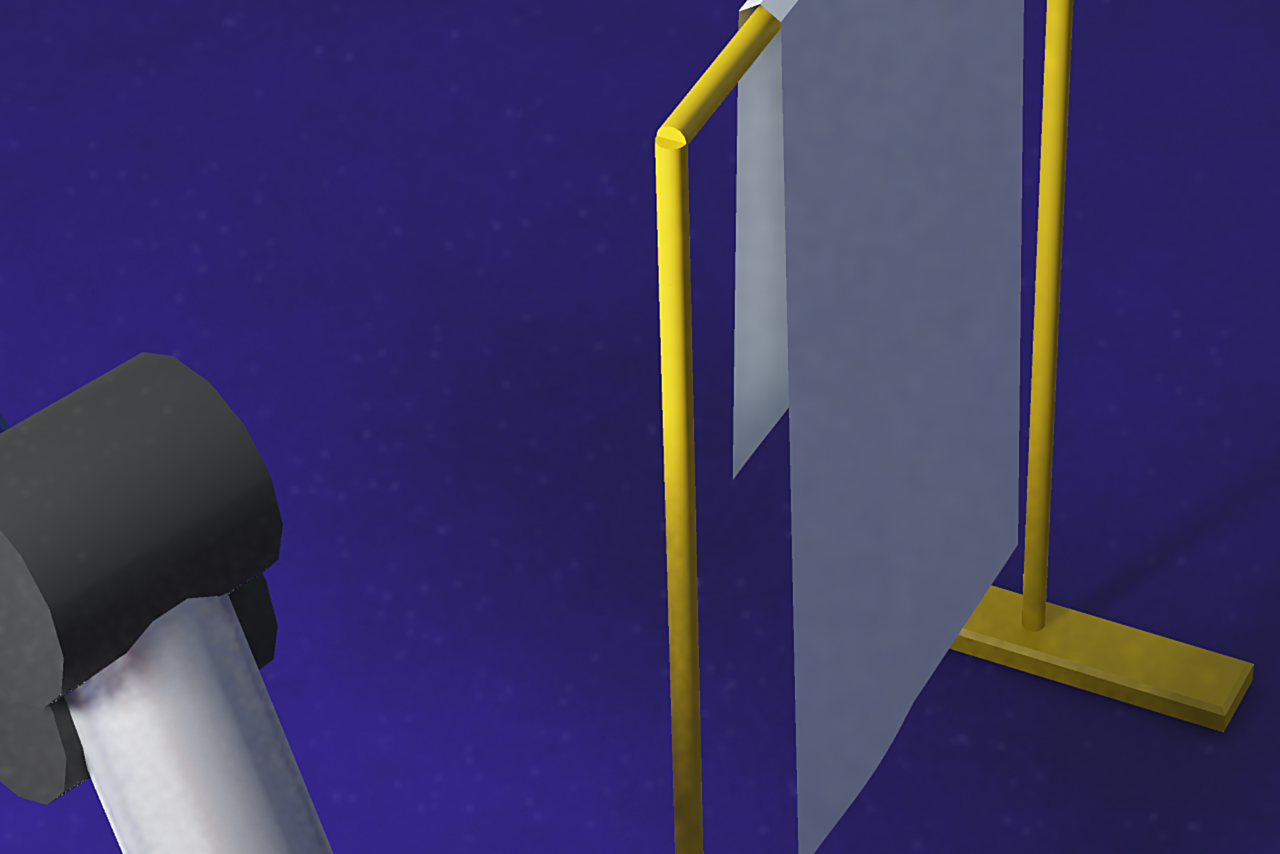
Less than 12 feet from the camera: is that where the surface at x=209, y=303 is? Yes.
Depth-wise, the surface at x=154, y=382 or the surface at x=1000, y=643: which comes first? The surface at x=154, y=382.
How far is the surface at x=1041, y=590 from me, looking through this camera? Roughly 5.3 feet.
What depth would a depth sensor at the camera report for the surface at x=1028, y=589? Roughly 5.3 feet.
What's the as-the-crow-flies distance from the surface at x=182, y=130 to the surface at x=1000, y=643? Roughly 1.6 feet.
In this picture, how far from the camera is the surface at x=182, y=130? Roughly 6.2 feet.
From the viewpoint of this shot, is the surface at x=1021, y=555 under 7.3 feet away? Yes.
